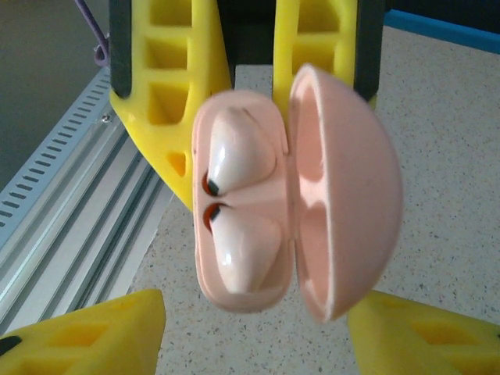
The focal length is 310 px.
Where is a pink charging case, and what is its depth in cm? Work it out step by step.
Position in the image: (244, 295)
Edge pixels: (193, 195), (401, 191)
Apparent size = sqrt((401 - 193)^2 + (195 - 191)^2) = 208 px
Real size: about 3.9 cm
Depth = focal length * real size / apparent size = 310 * 3.9 / 208 = 5.8 cm
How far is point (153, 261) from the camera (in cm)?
30.0
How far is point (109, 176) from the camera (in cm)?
34.4
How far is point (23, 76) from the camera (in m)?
0.406
